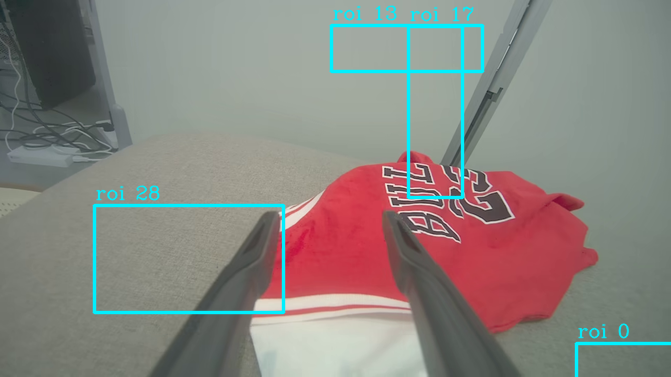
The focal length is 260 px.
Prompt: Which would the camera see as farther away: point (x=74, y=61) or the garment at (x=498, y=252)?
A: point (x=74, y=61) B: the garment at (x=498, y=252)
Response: A

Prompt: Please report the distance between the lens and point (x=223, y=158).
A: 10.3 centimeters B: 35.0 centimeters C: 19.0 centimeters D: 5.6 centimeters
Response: B

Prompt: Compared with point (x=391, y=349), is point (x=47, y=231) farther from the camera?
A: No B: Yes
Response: B

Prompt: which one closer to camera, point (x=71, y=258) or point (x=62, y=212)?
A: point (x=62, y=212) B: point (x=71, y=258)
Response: B

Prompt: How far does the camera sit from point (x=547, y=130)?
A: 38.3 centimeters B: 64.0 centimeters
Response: B

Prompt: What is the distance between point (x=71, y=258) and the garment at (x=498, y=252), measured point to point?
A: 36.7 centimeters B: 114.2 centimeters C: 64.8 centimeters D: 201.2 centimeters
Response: A

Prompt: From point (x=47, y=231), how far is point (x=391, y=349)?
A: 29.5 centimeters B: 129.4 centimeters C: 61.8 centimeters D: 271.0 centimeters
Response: A

